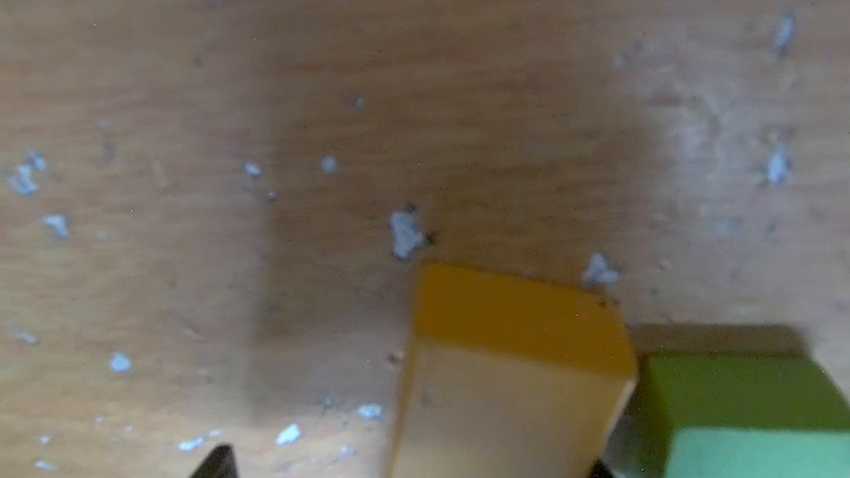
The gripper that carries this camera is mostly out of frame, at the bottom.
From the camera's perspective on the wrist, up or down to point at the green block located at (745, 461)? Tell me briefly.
Up, in the image.
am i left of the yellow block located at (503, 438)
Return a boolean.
True
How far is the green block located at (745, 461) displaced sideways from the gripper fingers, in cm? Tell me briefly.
My estimate is 5.0 cm to the right.
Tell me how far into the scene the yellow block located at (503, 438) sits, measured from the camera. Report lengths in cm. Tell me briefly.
The depth is 7.2 cm.
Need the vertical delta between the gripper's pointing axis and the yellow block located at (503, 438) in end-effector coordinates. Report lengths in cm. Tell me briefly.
Looks like 2.5 cm up.
